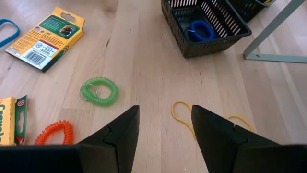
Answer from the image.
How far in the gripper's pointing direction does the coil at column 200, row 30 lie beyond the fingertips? 0.228 metres
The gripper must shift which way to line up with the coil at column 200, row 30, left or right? right
